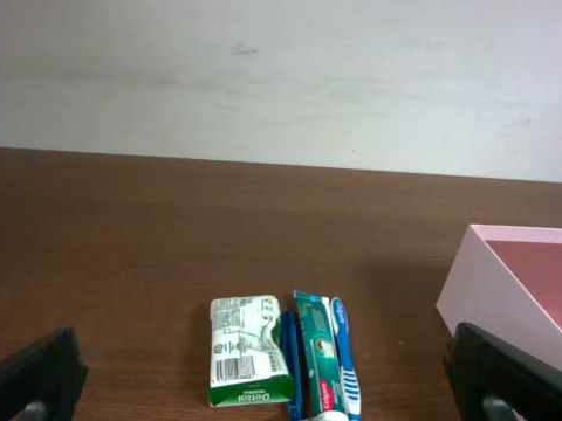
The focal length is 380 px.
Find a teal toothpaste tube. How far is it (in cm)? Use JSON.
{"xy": [313, 304], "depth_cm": 33.5}
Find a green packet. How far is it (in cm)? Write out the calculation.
Pixel: (251, 378)
Edges: (211, 353), (279, 348)
Span in pixels = sqrt((279 - 211)^2 + (353 - 348)^2) = 68 px
Actual span: about 4.7 cm
Distance from the camera = focal length * actual span / span in pixels = 380 * 4.7 / 68 = 26.3 cm
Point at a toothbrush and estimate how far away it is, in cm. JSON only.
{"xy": [340, 321], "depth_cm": 31.9}
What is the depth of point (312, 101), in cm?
57.9
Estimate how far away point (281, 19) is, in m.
0.523
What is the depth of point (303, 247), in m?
0.430
